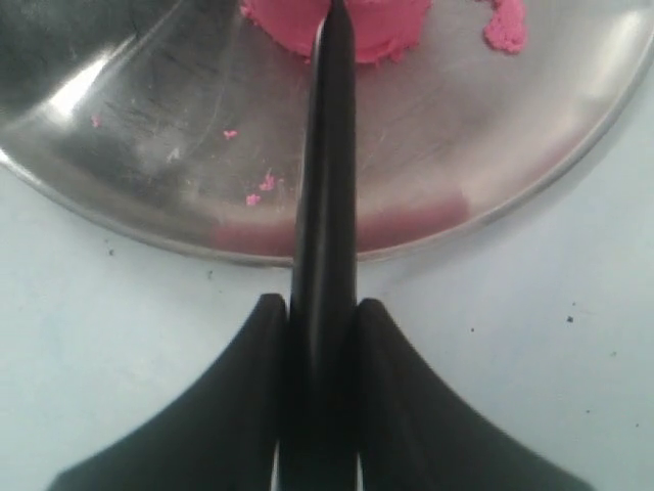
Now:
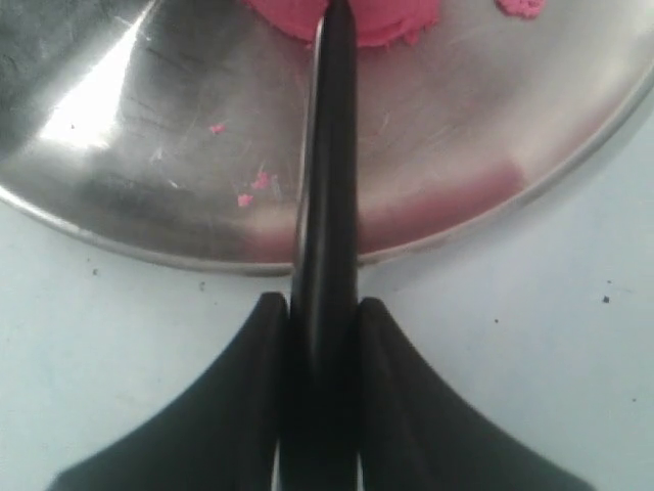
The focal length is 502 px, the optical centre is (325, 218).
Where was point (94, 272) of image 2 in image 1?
[110, 253]
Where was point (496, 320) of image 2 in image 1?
[472, 329]
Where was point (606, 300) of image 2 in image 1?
[570, 320]
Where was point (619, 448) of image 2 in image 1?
[574, 457]
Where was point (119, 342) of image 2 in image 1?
[128, 320]
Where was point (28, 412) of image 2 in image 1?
[35, 379]
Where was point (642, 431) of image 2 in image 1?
[595, 443]
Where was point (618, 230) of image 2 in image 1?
[588, 262]
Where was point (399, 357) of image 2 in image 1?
on the gripper
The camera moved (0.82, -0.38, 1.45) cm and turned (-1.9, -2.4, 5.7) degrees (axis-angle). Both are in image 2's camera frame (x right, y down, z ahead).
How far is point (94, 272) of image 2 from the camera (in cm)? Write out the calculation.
Same point in image 1: (110, 253)
Lens distortion: small
Corrected for the turn = (110, 253) rotated by (1.9, 2.4, -5.7) degrees = (139, 256)
Disparity in x = 139 - 94 = 45 px
Pixels from centre = 139 - 325 = -186 px
Depth = (focal length * move right - pixels from centre * move ahead) / disparity = (502 * 0.82 - (-186) * 1.45) / 45 = (411.64 - (-269.7)) / 45 = 681.34 / 45 = 15.1 cm
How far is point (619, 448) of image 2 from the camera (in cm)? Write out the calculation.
Same point in image 1: (574, 457)
Lens distortion: small
Corrected for the turn = (574, 457) rotated by (1.9, 2.4, -5.7) degrees = (619, 415)
Disparity in y = 415 - 448 = -33 px
Pixels from centre = 415 - 218 = 197 px
Depth = (focal length * move down - pixels from centre * move ahead) / disparity = (502 * (-0.38) - 197 * 1.45) / (-33) = (-190.76 - 285.65) / (-33) = -476.41 / (-33) = 14.4 cm
